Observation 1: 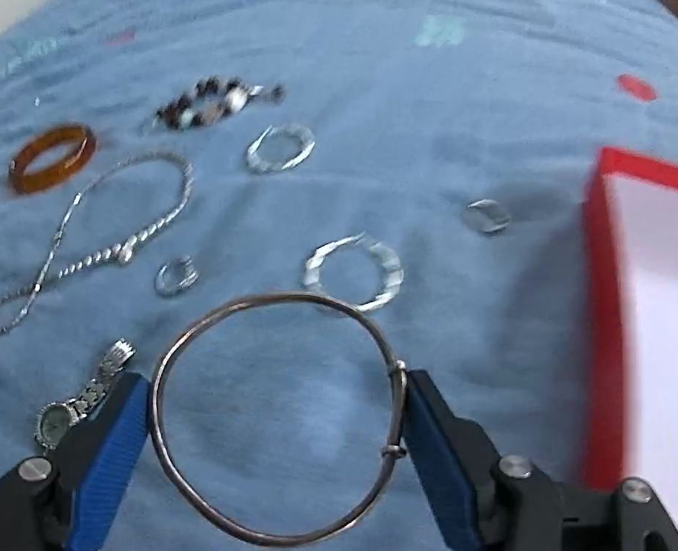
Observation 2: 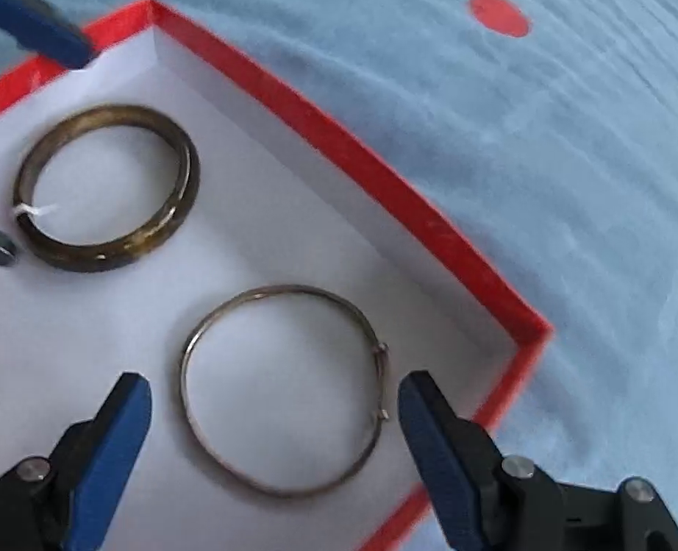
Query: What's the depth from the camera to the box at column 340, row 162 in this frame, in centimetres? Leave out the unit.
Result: 14.9
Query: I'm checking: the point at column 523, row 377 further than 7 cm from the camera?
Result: yes
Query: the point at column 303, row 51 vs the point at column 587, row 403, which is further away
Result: point at column 303, row 51
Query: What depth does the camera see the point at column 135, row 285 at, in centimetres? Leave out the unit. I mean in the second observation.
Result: 14.5
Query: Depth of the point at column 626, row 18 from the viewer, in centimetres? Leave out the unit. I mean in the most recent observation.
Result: 31.0
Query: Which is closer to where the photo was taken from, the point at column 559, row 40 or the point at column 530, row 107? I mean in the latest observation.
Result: point at column 530, row 107
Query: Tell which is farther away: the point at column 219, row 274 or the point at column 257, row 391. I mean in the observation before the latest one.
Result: point at column 219, row 274
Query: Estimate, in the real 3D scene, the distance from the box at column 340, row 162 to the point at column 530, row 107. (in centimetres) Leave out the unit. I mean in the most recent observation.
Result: 13.0
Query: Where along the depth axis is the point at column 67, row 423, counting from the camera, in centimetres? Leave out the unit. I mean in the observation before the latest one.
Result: 16.3
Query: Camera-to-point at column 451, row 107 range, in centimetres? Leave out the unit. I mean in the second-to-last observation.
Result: 29.2
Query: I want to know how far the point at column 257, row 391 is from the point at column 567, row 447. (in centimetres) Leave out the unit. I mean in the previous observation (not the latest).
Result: 12.3
